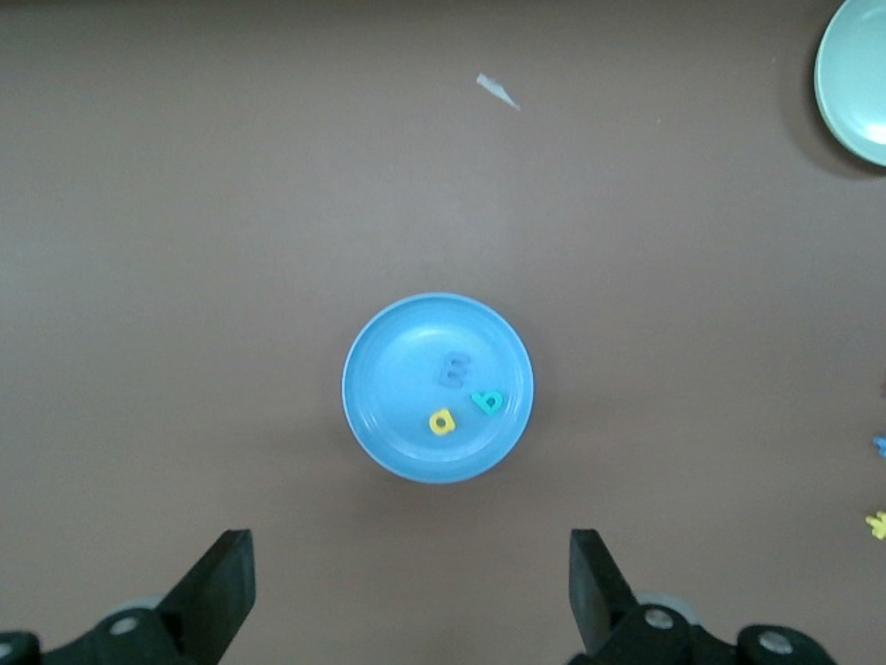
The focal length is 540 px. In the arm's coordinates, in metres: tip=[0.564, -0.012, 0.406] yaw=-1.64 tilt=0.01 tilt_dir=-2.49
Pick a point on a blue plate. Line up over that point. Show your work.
Blue plate: pixel (438, 370)
Going straight down, the gripper lands at: (434, 359)
Error right in the image ≈ 0.004 m
Error up in the image ≈ -0.012 m
Image right, in the arm's axes = (cos(yaw), sin(yaw)) = (cos(-1.64), sin(-1.64)) = (-0.069, -0.998)
Image up, in the arm's axes = (-sin(yaw), cos(yaw)) = (0.998, -0.069)
Move = error right × image right + error up × image up = 0.004 × (-0.069, -0.998) + (-0.012) × (0.998, -0.069) = (-0.012, -0.003) m
Target = tip + move = (0.564, -0.012) + (-0.012, -0.003) = (0.552, -0.015) m
Distance to move = √((-0.012)² + (-0.003)²) = 0.012 m
Already lined up (within 0.02 m)? 0.012 < 0.02, so yes
